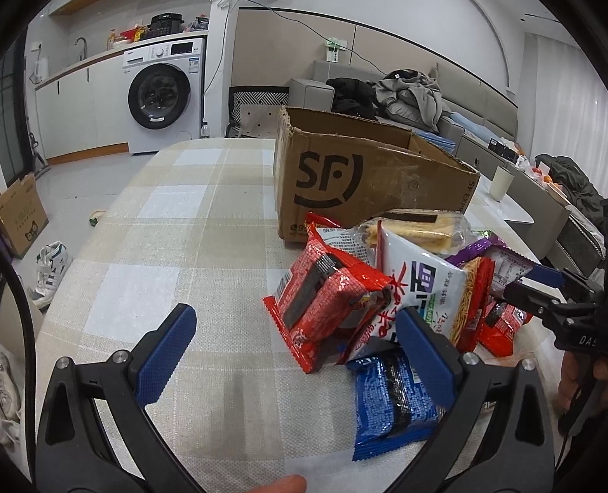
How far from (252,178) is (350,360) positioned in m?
0.321

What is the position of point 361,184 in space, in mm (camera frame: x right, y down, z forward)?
(56, -59, 219)

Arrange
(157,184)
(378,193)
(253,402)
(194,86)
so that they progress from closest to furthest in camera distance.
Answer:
1. (253,402)
2. (378,193)
3. (157,184)
4. (194,86)

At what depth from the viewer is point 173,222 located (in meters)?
0.266

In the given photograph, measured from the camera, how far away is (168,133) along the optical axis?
1.538m

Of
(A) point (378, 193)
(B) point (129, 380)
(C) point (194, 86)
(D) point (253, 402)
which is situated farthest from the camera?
(C) point (194, 86)

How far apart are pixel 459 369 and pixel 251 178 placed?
381 millimetres

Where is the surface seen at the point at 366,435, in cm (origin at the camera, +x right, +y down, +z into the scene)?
(4.0, 11.8, 11.1)

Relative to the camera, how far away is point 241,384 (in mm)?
148

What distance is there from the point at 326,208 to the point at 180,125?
1.851 metres

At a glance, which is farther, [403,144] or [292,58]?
[292,58]

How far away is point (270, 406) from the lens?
5.51 inches

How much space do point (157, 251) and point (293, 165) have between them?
172 millimetres

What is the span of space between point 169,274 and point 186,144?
0.412 m

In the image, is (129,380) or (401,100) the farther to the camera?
(401,100)

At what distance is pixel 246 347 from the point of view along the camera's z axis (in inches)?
6.78

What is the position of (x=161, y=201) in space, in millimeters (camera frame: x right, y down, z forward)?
(-205, -64, 295)

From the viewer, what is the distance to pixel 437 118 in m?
1.802

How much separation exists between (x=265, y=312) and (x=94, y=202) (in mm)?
1656

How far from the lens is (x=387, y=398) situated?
0.397 ft

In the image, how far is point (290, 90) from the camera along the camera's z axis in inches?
75.78

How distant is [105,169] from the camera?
4.647 ft

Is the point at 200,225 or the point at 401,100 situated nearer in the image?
the point at 200,225
